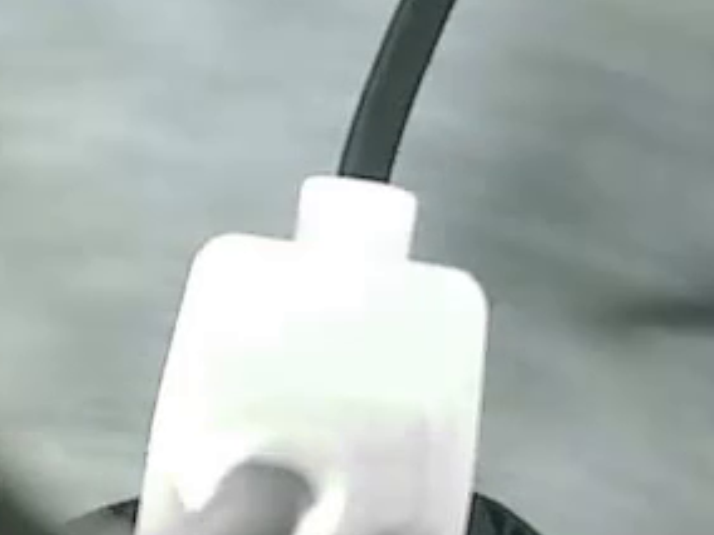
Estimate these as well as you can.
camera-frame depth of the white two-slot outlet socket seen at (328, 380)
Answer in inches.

4.3 inches

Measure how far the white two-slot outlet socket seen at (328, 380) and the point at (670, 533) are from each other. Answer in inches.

4.3 inches

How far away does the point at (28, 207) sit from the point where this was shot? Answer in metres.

0.192 metres

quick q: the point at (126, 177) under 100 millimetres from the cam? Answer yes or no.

No

